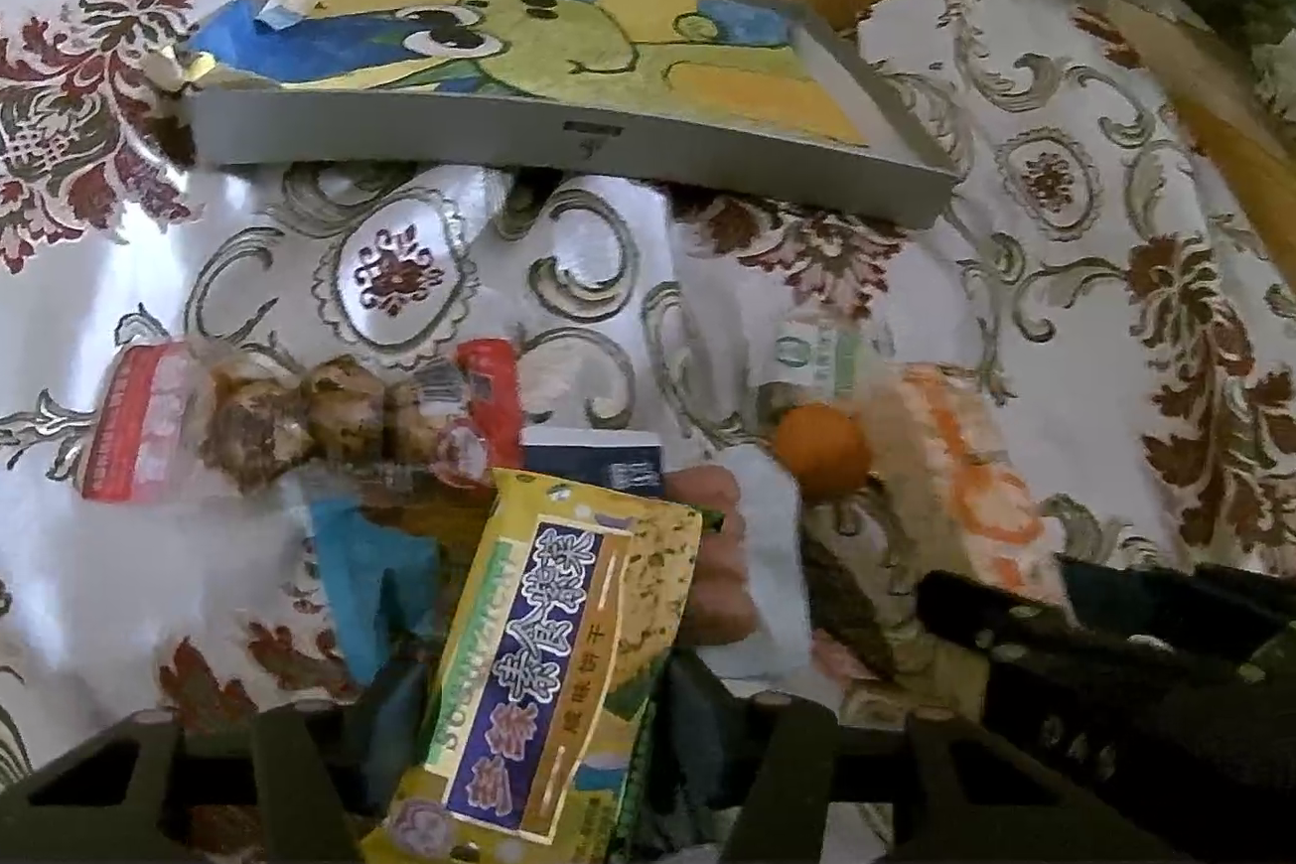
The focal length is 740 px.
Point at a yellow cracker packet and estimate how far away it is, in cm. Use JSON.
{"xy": [547, 657], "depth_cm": 14.7}
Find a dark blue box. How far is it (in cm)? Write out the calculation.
Position in the image: (593, 459)
Opposite edges: (522, 452), (662, 466)
Size in pixels = √((662 - 522)² + (466 - 452)²) = 141 px
Real size ≈ 4.5 cm
Distance = focal length · real size / size in pixels = 740 · 4.5 / 141 = 23.6 cm
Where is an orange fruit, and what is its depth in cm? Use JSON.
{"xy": [824, 448], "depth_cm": 23.8}
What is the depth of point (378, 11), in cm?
37.0
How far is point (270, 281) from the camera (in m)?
0.27
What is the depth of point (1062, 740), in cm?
10.5
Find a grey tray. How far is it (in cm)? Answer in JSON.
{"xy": [437, 136], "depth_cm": 27.0}
